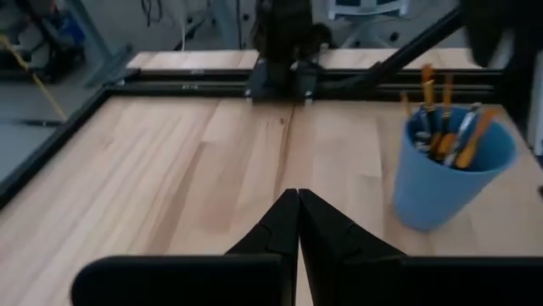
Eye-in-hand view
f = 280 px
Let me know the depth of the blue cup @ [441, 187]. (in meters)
0.233
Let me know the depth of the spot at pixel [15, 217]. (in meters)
0.381
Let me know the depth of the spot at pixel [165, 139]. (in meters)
0.460
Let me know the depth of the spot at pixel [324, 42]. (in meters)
0.591
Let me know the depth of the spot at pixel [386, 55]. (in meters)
0.563
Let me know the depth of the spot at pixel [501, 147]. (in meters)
0.231
